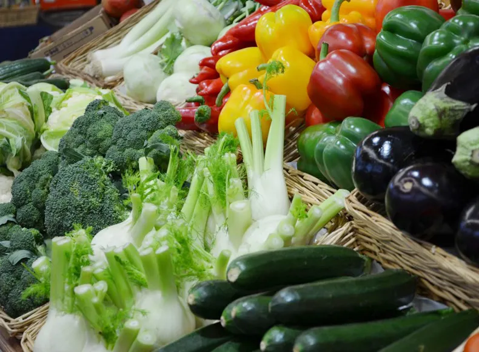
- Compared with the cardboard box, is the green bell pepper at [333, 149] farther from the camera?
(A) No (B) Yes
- A
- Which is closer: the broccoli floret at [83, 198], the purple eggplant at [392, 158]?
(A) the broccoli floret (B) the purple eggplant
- B
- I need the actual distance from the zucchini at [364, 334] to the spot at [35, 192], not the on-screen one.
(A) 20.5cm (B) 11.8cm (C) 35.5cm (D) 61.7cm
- D
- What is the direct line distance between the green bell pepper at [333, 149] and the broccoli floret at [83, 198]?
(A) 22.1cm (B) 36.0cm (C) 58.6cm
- B
